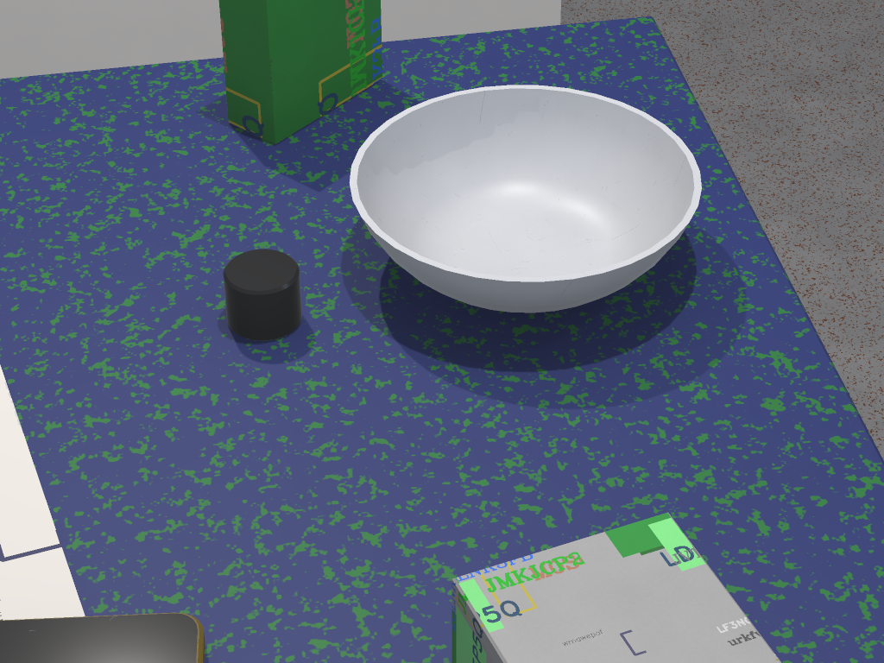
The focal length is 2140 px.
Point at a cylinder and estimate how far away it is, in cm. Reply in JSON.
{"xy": [262, 294], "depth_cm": 84.0}
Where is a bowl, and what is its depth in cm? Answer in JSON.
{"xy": [525, 194], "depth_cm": 92.6}
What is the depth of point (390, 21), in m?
1.305
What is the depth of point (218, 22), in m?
1.284
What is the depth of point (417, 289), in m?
0.882
